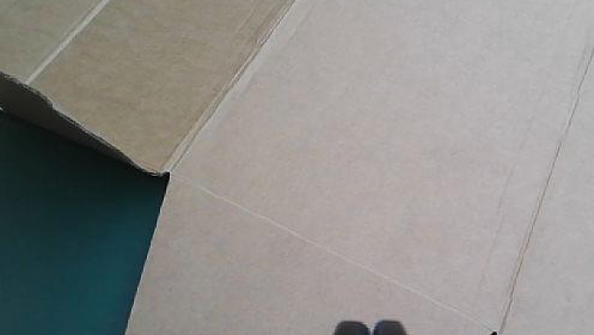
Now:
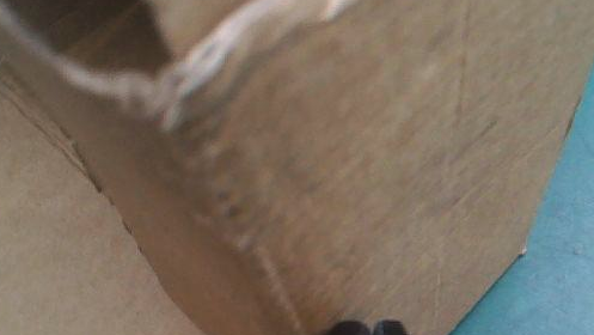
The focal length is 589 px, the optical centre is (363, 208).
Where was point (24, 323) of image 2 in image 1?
out of view
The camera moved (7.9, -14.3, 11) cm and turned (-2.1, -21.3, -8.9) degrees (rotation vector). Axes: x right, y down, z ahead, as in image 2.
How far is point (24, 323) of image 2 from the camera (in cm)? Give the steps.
In image 1: out of view, so can't triangulate
Estimated depth: about 25.4 cm
